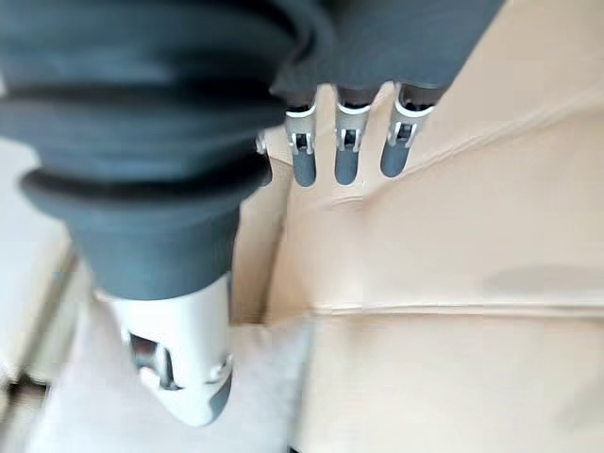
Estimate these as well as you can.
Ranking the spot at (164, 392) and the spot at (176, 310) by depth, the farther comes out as the spot at (164, 392).
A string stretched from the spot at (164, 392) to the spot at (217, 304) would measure 3.7 centimeters.
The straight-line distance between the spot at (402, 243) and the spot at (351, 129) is 30.5 centimeters.
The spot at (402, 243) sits 42.7 centimeters from the camera.
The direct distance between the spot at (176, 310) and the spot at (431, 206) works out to 40.3 centimeters.
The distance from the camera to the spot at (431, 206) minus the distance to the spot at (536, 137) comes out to 8.7 centimeters.
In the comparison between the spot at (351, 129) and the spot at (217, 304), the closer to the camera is the spot at (217, 304).
